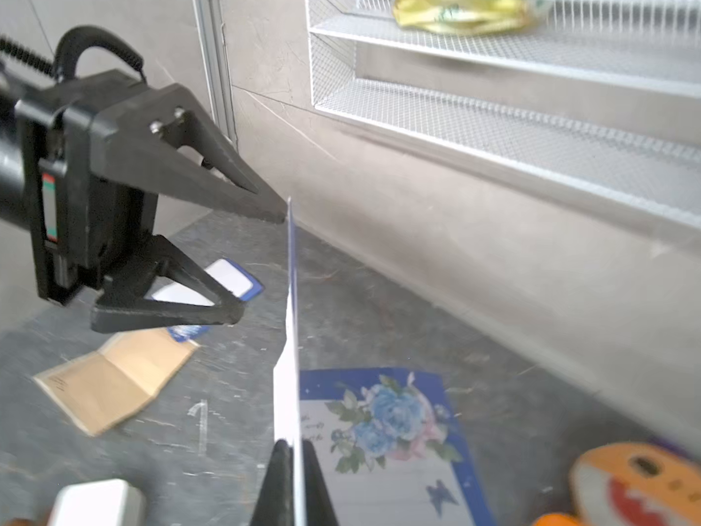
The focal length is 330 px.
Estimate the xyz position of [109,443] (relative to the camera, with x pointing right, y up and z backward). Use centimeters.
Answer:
(-31.0, -21.6, -37.9)

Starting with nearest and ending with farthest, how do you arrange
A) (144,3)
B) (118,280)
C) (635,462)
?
(118,280) → (635,462) → (144,3)

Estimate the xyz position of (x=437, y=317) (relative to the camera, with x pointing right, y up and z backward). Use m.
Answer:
(0.139, -0.085, -0.584)

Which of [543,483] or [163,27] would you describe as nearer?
[543,483]

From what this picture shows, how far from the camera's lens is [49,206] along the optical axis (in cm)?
11.5

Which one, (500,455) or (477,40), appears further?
(500,455)

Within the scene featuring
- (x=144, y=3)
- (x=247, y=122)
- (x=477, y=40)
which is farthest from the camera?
(x=247, y=122)

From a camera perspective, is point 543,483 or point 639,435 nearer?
point 543,483

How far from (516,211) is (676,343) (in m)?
0.23

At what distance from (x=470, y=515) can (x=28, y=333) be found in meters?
0.68

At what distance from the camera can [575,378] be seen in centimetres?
54.3

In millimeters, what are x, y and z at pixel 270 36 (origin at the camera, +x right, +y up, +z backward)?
(-144, 371, -568)

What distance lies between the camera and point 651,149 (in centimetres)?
36.9

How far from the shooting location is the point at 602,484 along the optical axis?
1.209ft

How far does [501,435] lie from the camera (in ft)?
1.51

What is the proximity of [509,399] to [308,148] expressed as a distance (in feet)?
1.68

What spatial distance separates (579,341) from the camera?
52.4 centimetres

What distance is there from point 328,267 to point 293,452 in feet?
1.83

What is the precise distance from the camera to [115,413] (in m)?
0.39

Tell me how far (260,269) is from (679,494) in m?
0.57

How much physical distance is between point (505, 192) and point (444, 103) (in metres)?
0.14

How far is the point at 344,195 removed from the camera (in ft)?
2.12

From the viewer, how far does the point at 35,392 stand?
40.3 cm
